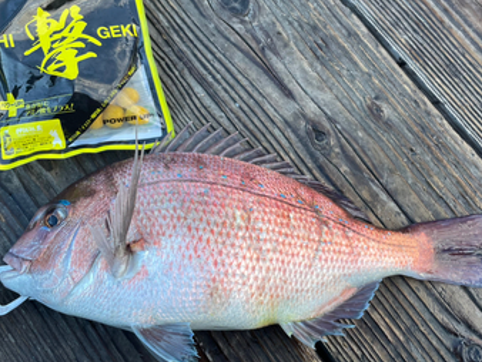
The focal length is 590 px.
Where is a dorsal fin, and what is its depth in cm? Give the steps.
Pixel: (253, 157)
Opposite edges: (178, 134), (367, 217)
Span in pixels = √((367 − 178)² + (217 − 134)²) = 206 px
Actual span ≈ 17.4 cm
Depth = focal length × actual span / span in pixels = 590 × 17.4 / 206 = 49.8 cm
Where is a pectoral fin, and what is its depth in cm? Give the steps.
Pixel: (120, 227)
Opposite edges: (116, 277), (136, 137)
Span in pixels = √((136 − 116)² + (277 − 137)²) = 141 px
Actual span ≈ 10.3 cm
Depth = focal length × actual span / span in pixels = 590 × 10.3 / 141 = 43.1 cm
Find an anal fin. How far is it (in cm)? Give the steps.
Pixel: (332, 318)
Opposite edges: (297, 338), (380, 282)
Span in pixels = √((380 − 297)² + (338 − 282)²) = 100 px
Actual span ≈ 8.3 cm
Depth = focal length × actual span / span in pixels = 590 × 8.3 / 100 = 49.0 cm
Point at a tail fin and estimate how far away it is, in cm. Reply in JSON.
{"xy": [462, 251], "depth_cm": 50.3}
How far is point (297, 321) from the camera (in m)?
0.48
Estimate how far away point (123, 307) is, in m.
0.45
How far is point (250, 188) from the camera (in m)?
0.47
